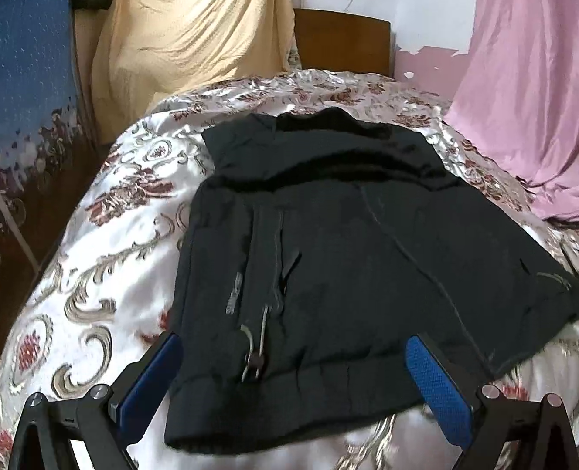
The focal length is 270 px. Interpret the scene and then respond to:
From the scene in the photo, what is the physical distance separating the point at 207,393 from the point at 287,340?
5.9 cm

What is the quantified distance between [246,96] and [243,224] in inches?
29.56

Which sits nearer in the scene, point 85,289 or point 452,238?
point 85,289

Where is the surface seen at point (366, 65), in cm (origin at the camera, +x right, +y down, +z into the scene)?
(55.2, -126.2, 163.9)

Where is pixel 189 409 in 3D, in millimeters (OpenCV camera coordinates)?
(-56, 95, 118)

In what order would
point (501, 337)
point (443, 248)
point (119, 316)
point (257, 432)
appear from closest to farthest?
1. point (257, 432)
2. point (501, 337)
3. point (119, 316)
4. point (443, 248)

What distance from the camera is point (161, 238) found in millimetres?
289

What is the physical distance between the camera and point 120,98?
1049 millimetres

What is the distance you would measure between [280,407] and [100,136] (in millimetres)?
1597

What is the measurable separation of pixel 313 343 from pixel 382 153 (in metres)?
0.372

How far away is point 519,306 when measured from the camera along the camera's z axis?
0.178 m

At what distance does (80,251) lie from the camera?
0.249 m

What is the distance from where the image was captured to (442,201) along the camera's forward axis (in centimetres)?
41.4

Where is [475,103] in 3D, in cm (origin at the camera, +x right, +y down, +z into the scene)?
(74.2, -55.3, 79.5)

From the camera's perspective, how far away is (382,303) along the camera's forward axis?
182 millimetres

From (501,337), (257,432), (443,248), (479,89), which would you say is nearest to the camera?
(257,432)

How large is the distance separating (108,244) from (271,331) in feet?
0.761

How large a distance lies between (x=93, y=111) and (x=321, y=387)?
1608mm

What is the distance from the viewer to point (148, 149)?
52.0 cm

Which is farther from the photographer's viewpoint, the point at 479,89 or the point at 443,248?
the point at 479,89

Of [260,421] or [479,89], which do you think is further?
[479,89]

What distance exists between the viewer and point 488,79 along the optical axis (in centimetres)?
71.0

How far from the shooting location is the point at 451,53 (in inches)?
41.60
